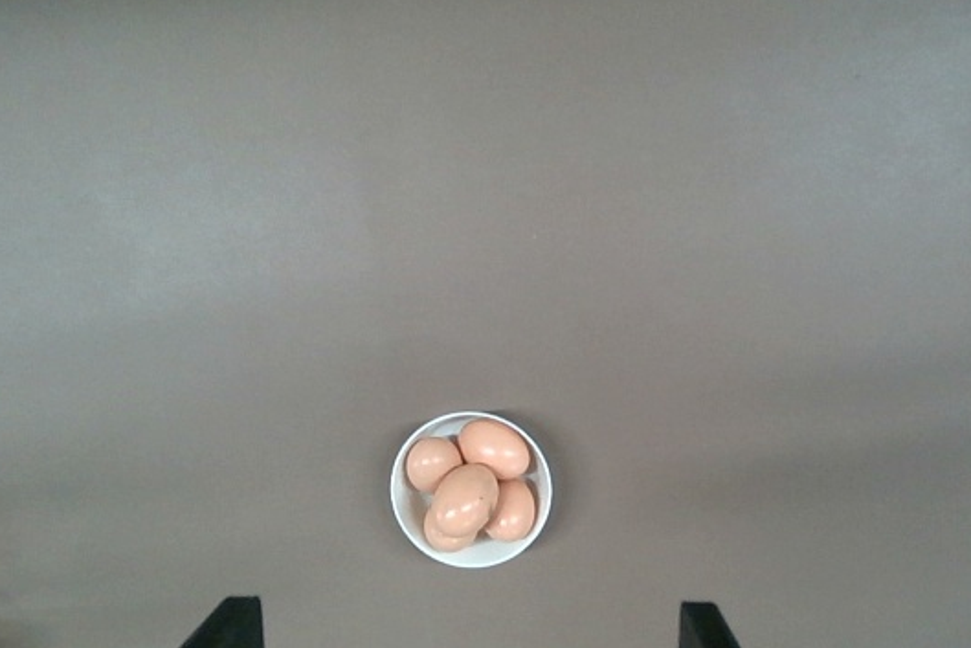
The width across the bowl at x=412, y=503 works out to 4.7 inches.
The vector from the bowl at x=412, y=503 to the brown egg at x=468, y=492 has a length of 2.6 inches.
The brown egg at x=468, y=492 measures 2.1 inches across.
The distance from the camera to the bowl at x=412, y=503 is 21.4 inches.
